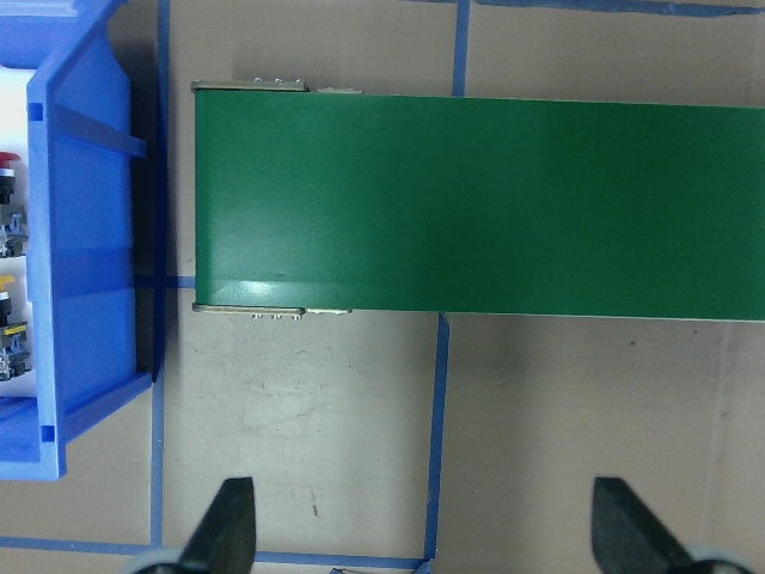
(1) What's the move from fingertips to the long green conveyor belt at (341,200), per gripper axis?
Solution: 0.046 m to the left, 0.093 m up, 0.243 m forward
